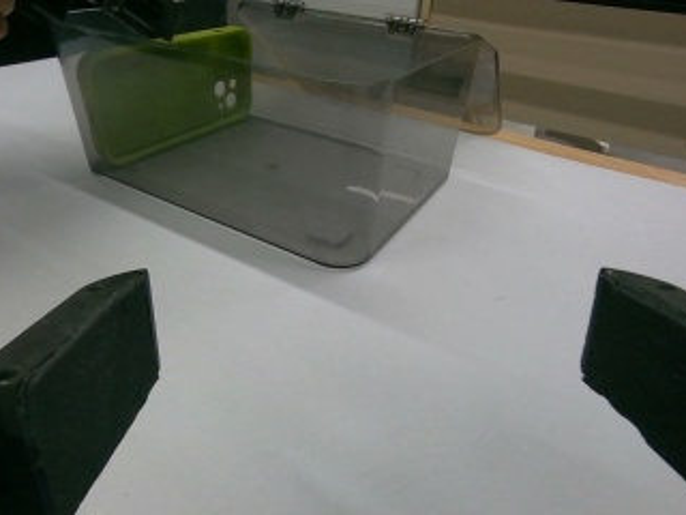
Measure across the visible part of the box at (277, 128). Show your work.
Actual size ≈ 24.6 cm
Opposite edges: (74, 100), (450, 153)
Apparent size = sqrt((450 - 74)^2 + (153 - 100)^2) = 380 px
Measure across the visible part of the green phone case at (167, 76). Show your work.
Actual size ≈ 5.0 cm
Opposite edges: (159, 42), (184, 139)
Apparent size = sqrt((184 - 159)^2 + (139 - 42)^2) = 100 px
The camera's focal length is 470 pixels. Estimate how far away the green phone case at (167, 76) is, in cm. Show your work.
Distance = focal length * actual size / apparent size = 470 * 5.0 / 100 = 23.5 cm
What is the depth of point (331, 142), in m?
0.214
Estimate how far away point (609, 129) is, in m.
1.296
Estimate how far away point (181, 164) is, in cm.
27.2
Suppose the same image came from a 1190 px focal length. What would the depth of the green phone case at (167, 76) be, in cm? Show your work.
Distance = focal length * actual size / apparent size = 1190 * 5.0 / 100 = 59.5 cm
